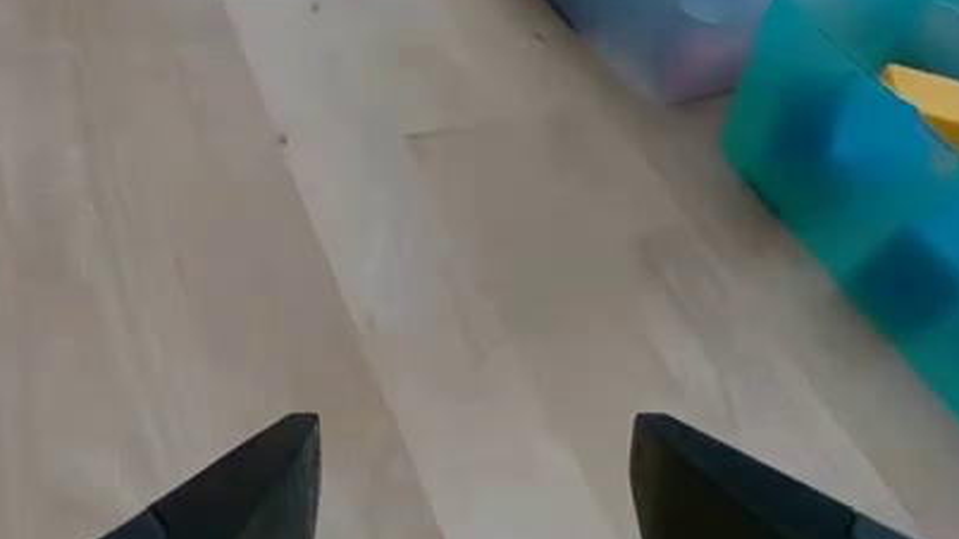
Input: Is the teal bin at pixel (941, 232) less than 40 centimeters from where the fingers end? (Y/N)
Output: Y
Input: Find the gripper-frame vertical offset from the pointing axis to the yellow block at pixel (948, 101).
Output: 2.5 centimeters up
Input: sideways offset the yellow block at pixel (948, 101) vs gripper
Output: 21.2 centimeters right
Input: Tool tip moves 10 centimeters along its heading. Still short of the yellow block at pixel (948, 101) afterwards? (Y/N)
Output: Y
